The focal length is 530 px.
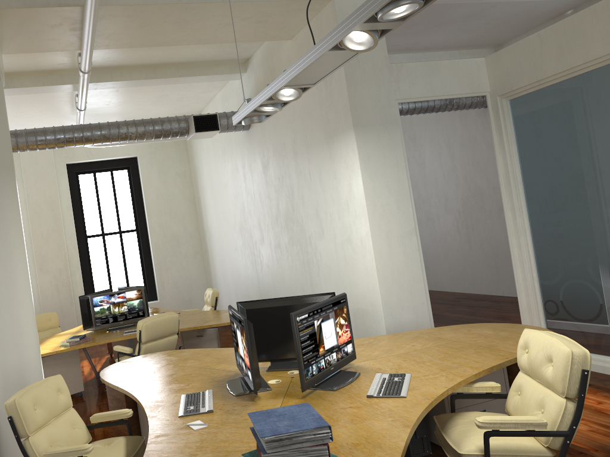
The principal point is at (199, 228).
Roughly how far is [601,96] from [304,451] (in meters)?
4.66

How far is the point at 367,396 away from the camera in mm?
3217

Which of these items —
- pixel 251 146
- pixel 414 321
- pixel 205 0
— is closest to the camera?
pixel 205 0

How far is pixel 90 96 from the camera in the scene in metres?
8.61

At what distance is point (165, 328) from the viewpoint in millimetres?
6466

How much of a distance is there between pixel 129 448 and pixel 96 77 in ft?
17.9

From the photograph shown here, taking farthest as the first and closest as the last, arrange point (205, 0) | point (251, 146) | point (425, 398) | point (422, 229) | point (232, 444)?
point (422, 229) → point (251, 146) → point (205, 0) → point (425, 398) → point (232, 444)

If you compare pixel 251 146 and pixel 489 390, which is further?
pixel 251 146

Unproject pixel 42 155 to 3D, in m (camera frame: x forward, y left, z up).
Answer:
(11.17, 3.32, 1.56)

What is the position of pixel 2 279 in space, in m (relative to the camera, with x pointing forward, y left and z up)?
(4.82, 1.80, -0.47)

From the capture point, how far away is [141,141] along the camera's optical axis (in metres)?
10.9

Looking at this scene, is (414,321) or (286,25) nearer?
(414,321)

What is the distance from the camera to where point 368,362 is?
3995 millimetres

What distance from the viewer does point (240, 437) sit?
2895 mm

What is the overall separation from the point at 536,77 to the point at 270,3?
280cm

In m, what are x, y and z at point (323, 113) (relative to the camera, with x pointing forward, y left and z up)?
(6.04, -1.41, 1.32)

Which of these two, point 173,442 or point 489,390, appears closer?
point 173,442

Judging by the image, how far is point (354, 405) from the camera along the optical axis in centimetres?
312

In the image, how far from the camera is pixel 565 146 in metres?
5.25

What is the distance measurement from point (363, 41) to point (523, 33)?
732 cm

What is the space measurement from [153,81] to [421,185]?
6.84m

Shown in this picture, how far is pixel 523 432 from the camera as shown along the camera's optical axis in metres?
2.76

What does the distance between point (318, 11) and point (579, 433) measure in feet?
15.0
